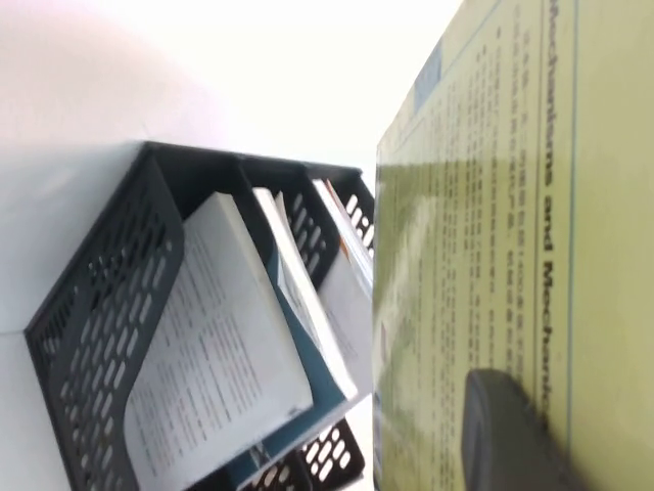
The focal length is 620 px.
Between point [42, 331] and point [563, 452], the object deeper in the scene is point [42, 331].
The estimated distance from point [530, 467] to point [30, 430] is 56 cm.
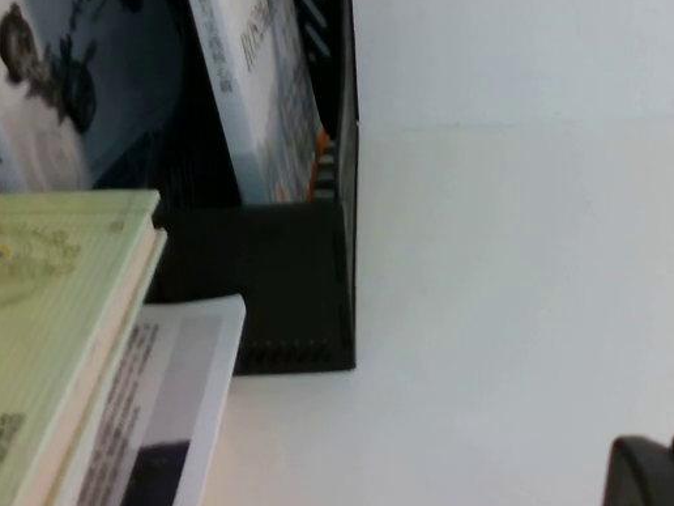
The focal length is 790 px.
Between point [538, 67] and the stand at [288, 279], the object deeper in the scene is point [538, 67].
The estimated distance from the stand at [288, 279] to point [254, 365] is 5 cm.
